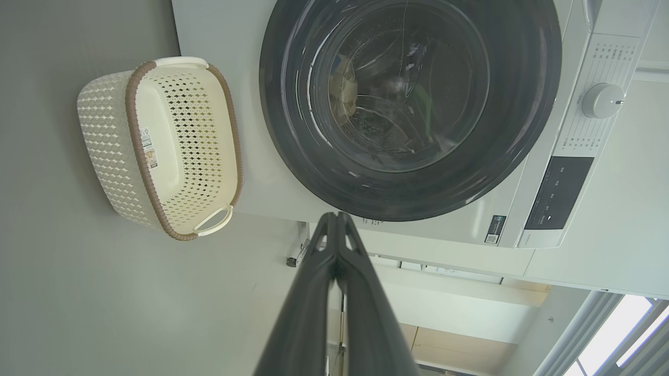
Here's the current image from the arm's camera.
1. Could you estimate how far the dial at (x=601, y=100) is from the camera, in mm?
About 374 mm
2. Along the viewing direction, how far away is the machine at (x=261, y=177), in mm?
About 551 mm
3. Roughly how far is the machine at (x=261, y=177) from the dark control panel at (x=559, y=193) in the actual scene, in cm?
About 57.8 cm
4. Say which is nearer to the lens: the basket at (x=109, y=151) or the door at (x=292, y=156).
The basket
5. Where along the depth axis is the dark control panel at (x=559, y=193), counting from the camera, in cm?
About 44.7 cm
